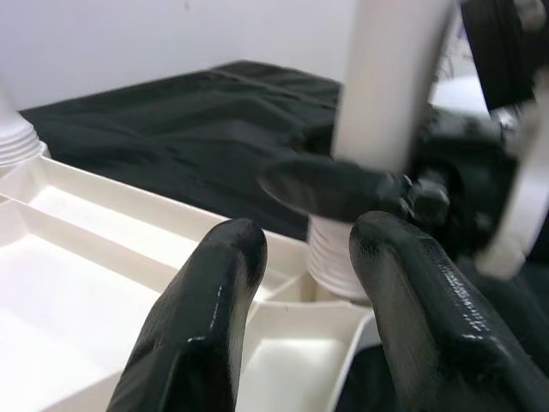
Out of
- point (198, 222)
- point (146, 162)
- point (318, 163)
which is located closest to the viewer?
point (318, 163)

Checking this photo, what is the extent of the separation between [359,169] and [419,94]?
0.033 metres

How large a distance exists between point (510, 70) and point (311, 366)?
6.01 inches

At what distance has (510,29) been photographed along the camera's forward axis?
10.9 centimetres

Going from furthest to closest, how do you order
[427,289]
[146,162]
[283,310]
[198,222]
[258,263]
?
[146,162], [198,222], [283,310], [258,263], [427,289]

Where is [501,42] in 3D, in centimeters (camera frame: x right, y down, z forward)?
(7.2, -5.3, 11.3)

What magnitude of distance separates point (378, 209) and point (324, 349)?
0.329 feet

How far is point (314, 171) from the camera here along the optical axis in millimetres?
124

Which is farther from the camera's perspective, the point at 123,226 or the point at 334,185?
the point at 123,226

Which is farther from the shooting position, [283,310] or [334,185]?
[283,310]

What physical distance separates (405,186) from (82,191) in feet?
0.950

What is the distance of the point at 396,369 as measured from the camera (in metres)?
0.072

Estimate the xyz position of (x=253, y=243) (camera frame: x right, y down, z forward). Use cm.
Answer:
(-0.6, 0.9, 8.8)

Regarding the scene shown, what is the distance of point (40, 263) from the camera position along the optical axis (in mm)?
250

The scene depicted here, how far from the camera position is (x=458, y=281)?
0.207ft

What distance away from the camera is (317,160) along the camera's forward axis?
0.413ft

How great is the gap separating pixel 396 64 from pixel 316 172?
44 millimetres

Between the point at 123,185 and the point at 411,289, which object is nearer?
the point at 411,289

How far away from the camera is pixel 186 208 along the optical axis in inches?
10.12

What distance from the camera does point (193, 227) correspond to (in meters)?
0.264

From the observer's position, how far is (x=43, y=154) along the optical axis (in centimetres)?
32.0

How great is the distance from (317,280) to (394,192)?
0.245ft

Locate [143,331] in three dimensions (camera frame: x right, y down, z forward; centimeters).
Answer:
(-2.5, 2.4, 6.5)
